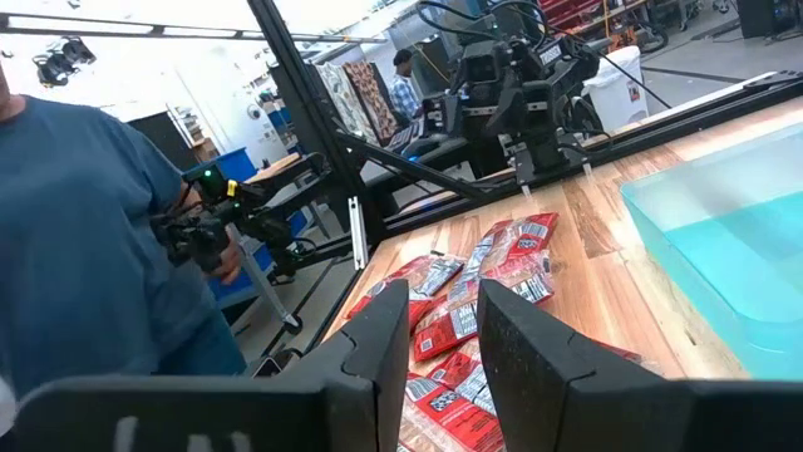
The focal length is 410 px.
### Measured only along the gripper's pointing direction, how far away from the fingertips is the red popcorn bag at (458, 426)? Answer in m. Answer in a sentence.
In the gripper's forward direction, the gap from the tips to the red popcorn bag at (458, 426) measures 0.124 m.

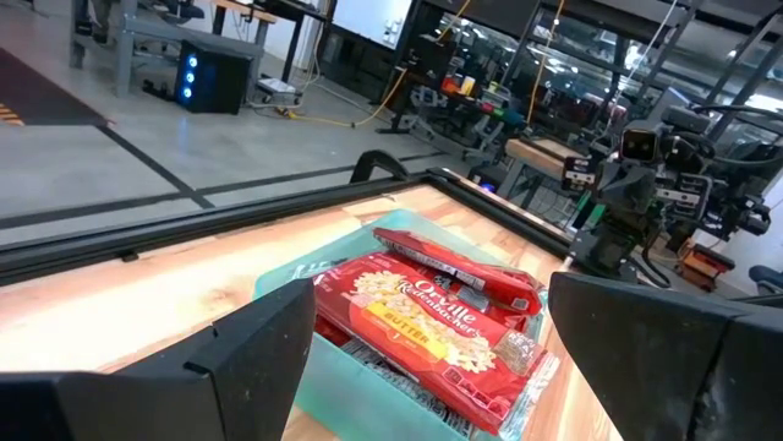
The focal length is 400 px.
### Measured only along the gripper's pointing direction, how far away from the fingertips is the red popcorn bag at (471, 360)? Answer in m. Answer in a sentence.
In the gripper's forward direction, the gap from the tips to the red popcorn bag at (471, 360) measures 0.111 m.

